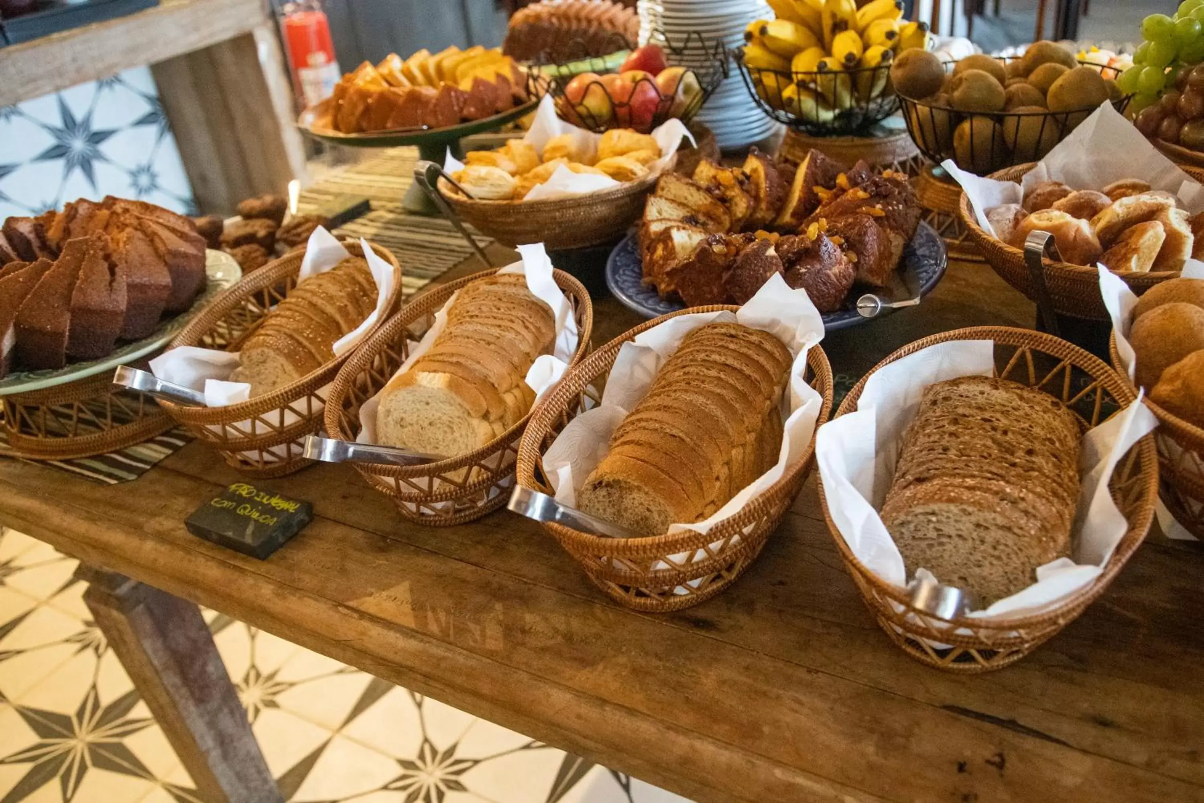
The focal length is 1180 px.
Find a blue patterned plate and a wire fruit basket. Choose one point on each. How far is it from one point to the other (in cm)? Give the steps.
Blue patterned plate: pixel (909, 276), depth ≈ 117.1 cm
Wire fruit basket: pixel (990, 131), depth ≈ 125.4 cm
Offset across the image ≈ 19.5 cm
Depth offset = 125.4 − 117.1 = 8.3 cm
Total distance = √(offset across the image² + depth offset²) = √(19.5² + 8.3²) = 21.2 cm
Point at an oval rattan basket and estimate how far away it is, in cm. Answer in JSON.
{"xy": [1123, 485], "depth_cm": 80.6}
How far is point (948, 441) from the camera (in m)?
0.850
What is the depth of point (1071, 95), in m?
1.225
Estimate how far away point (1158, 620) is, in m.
0.838
